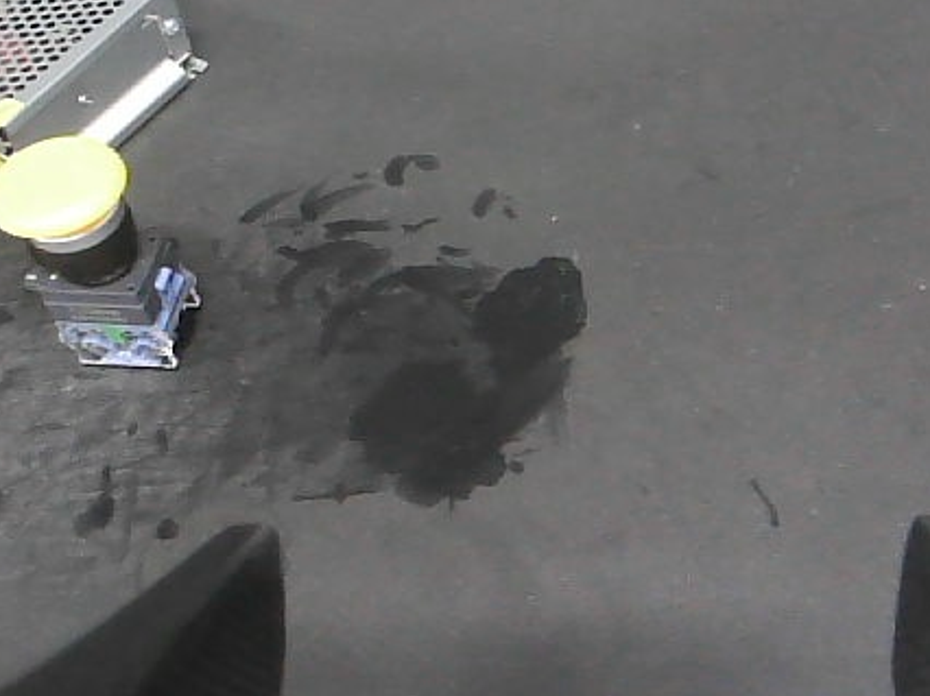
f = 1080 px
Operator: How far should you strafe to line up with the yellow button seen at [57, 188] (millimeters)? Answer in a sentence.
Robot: The sideways correction needed to align the end effector with the yellow button seen at [57, 188] is 153 mm to the left.
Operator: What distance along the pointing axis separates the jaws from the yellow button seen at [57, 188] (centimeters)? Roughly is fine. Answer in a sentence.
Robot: Looking down the gripper's axis, the fingertips are behind the yellow button seen at [57, 188] by 21 cm.
